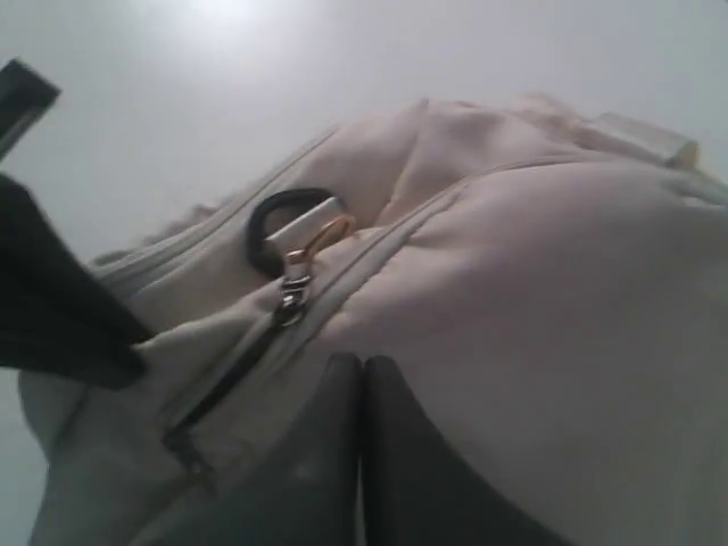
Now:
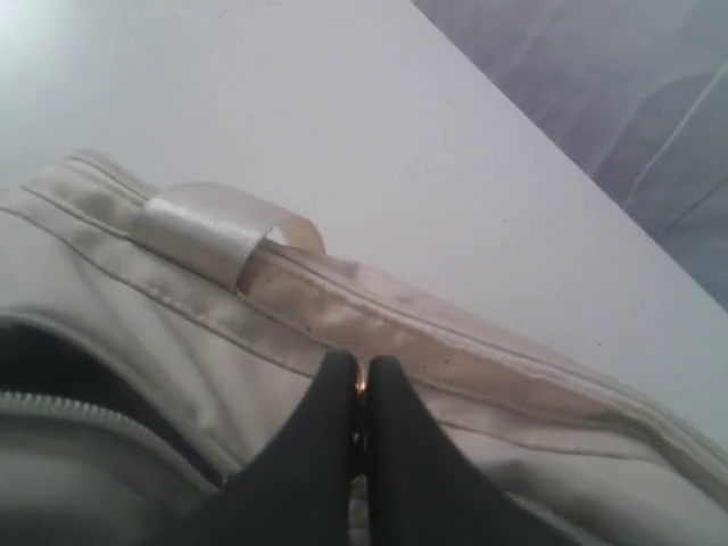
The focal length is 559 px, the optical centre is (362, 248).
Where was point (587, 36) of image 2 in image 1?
out of view
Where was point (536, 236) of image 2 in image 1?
out of view
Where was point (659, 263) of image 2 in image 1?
out of view
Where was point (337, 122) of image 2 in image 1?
[647, 96]
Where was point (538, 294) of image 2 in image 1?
out of view
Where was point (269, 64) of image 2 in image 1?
[584, 42]
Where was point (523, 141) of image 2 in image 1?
out of view
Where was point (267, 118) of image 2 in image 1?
[582, 90]
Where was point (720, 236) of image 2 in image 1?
out of view
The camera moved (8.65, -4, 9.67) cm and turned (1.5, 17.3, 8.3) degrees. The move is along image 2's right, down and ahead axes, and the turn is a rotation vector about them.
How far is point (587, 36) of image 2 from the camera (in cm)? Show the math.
Match in image 1: out of view, so can't triangulate
Depth ≈ 48.7 cm
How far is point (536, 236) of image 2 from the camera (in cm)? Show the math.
Match in image 1: out of view, so can't triangulate
Depth ≈ 38.8 cm
